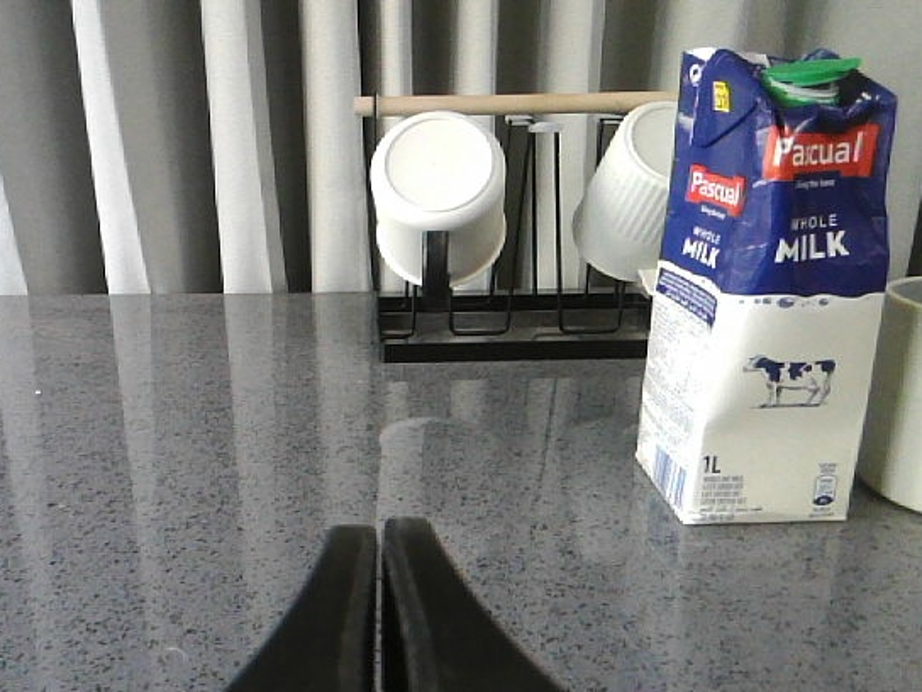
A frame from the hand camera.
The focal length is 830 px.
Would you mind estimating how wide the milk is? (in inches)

3.8 inches.

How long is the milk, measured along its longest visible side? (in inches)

7.5 inches.

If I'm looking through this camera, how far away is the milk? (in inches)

12.9 inches.

